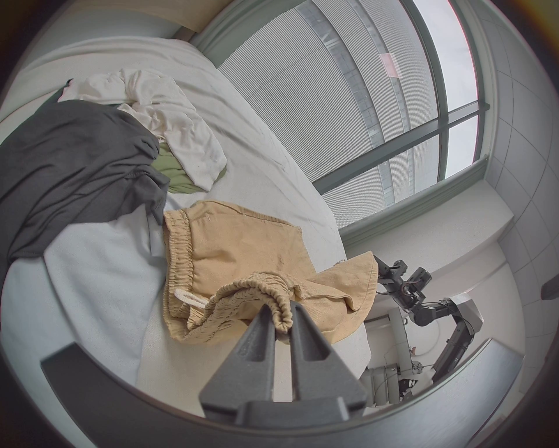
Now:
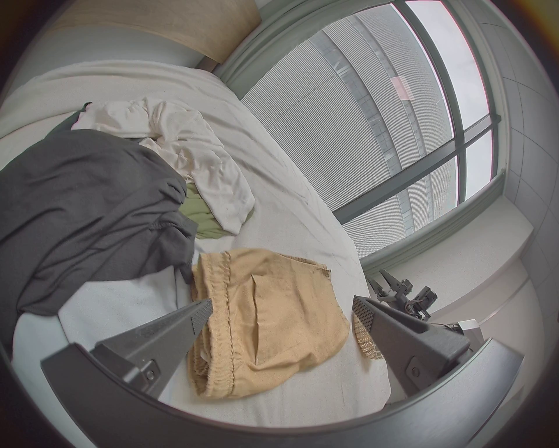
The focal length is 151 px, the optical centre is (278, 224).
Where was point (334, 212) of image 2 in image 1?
[314, 182]
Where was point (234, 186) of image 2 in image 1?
[205, 146]
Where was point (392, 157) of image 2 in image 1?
[377, 133]
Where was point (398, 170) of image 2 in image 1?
[381, 144]
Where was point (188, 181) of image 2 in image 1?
[161, 141]
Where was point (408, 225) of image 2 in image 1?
[388, 201]
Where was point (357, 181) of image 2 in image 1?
[337, 152]
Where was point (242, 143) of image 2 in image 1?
[216, 109]
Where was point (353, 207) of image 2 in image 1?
[333, 178]
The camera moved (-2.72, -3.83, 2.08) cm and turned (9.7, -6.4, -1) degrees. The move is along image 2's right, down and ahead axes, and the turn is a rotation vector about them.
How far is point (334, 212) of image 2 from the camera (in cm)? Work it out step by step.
In image 1: (314, 182)
Lens distortion: small
Without the rotation = (314, 182) rotated by (-9.7, 6.4, 1) degrees = (331, 208)
Disparity in y = 208 - 212 = -4 px, too small to triangulate
Estimated depth ~ 150.2 cm
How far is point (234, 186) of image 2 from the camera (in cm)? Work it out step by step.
In image 1: (205, 146)
Lens distortion: too large to triangulate
Estimated depth ~ 29.3 cm
